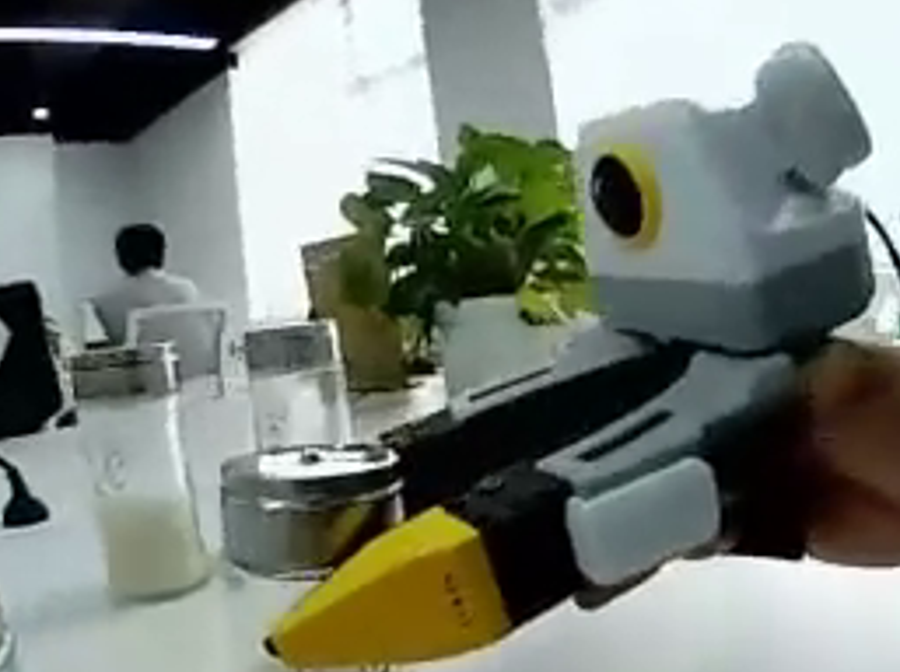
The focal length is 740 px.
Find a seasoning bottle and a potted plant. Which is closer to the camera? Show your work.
Seasoning bottle: pixel (127, 383), depth: about 33.0 cm
Potted plant: pixel (467, 243), depth: about 95.4 cm
Compare the depths: 33.0 < 95.4
Answer: seasoning bottle
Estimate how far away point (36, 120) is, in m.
4.818
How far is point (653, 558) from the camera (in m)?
0.145
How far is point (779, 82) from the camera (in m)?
0.147
